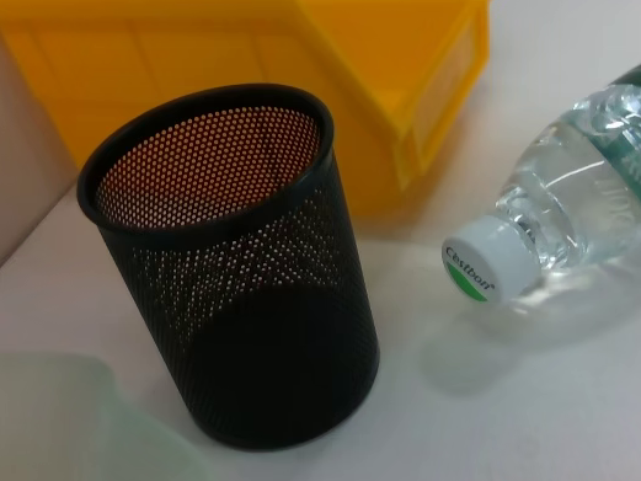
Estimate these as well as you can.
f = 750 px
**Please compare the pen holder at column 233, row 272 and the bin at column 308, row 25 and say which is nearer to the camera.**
the pen holder

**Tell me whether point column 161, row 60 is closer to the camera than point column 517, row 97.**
yes

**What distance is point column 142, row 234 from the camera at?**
approximately 208 millimetres

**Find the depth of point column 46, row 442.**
approximately 291 millimetres

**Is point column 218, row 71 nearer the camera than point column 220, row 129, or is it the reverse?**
point column 220, row 129

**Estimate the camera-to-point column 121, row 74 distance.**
approximately 348 millimetres

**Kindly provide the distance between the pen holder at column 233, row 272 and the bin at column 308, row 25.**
approximately 113 millimetres

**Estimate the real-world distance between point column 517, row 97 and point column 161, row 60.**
approximately 196 millimetres

